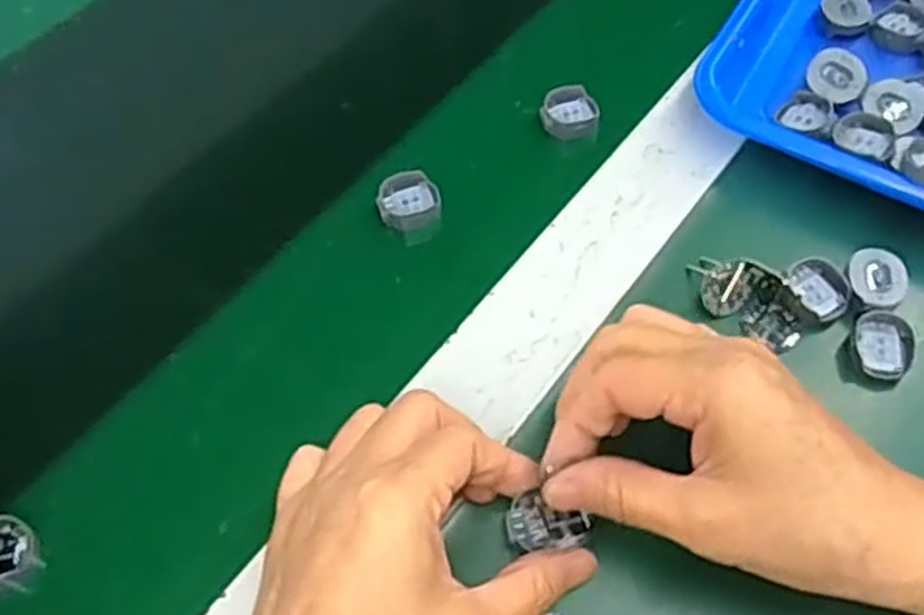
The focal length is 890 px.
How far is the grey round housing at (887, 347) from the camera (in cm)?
38.2
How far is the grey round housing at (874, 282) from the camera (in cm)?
39.4
